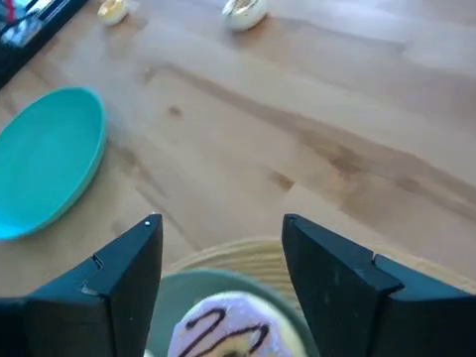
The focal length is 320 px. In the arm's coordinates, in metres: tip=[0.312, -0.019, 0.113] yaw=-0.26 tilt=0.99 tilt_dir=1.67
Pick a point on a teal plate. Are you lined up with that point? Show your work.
Teal plate: pixel (43, 159)
Where the gripper would land if lowered straight down: (308, 297)
Offset right in the picture ≈ -0.280 m
Offset up in the picture ≈ 0.179 m
Picture right, in the arm's axes = (cos(yaw), sin(yaw)) = (cos(-0.26), sin(-0.26)) = (0.966, -0.257)
Picture up, in the arm's axes = (-sin(yaw), cos(yaw)) = (0.257, 0.966)
Move = offset right × picture right + offset up × picture up = -0.280 × (0.966, -0.257) + 0.179 × (0.257, 0.966) = (-0.224, 0.245) m
Target = tip + move = (0.312, -0.019) + (-0.224, 0.245) = (0.088, 0.226) m
Length of the move = √((-0.224)² + 0.245²) = 0.332 m
Lined up (within 0.02 m)? 0.332 ≥ 0.02, so no
